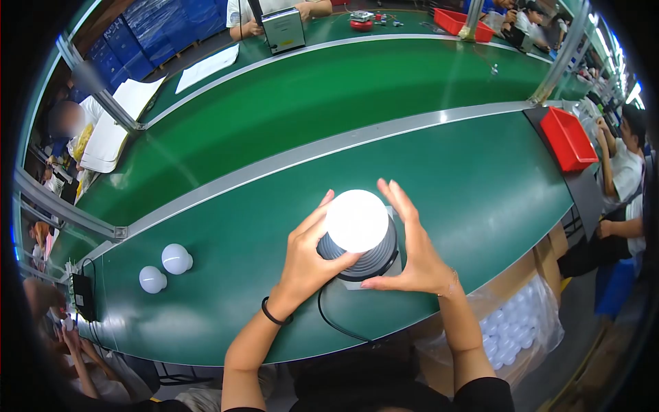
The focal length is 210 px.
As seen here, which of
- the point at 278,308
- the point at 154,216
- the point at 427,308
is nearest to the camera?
the point at 278,308

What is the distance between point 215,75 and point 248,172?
0.53 m

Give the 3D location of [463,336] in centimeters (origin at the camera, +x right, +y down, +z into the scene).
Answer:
(19.2, 19.9, 23.4)

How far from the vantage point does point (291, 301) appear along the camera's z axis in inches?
8.85

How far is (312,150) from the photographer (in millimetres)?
405

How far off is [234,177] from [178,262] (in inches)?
8.11

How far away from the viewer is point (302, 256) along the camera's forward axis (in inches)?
8.65

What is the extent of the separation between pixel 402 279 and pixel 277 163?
30.7 centimetres

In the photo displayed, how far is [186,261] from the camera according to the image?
0.32m

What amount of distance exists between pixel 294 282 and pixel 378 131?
345mm

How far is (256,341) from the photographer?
0.23 meters

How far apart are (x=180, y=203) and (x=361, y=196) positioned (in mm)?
416

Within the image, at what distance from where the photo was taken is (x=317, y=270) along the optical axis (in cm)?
22.2

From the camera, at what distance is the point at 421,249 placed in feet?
0.72

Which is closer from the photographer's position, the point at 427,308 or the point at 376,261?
the point at 376,261

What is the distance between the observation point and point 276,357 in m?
0.29

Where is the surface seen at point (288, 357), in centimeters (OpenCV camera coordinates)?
(-8.4, 26.3, 28.9)

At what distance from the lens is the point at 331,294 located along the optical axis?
33.9cm

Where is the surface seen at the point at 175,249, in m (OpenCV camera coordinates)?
(-0.312, 0.084, 0.312)

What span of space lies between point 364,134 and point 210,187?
0.34 meters

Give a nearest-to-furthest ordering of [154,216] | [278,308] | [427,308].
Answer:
1. [278,308]
2. [427,308]
3. [154,216]
